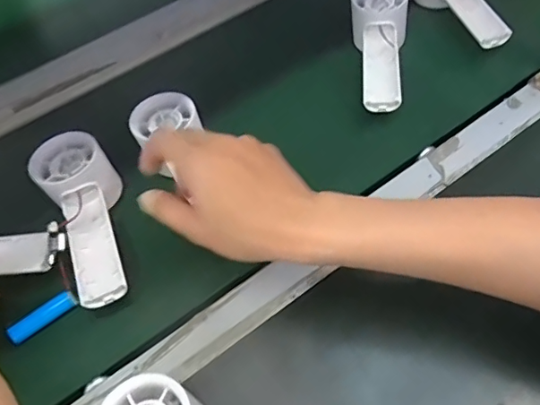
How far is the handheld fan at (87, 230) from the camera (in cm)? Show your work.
Endpoints: (56, 135), (120, 299)
Physical size ≈ 14.8 cm
Size in pixels = sqrt((120 - 56)^2 + (299 - 135)^2) = 176 px
Focal length ≈ 500 px
Depth = focal length * physical size / size in pixels = 500 * 14.8 / 176 = 42.0 cm
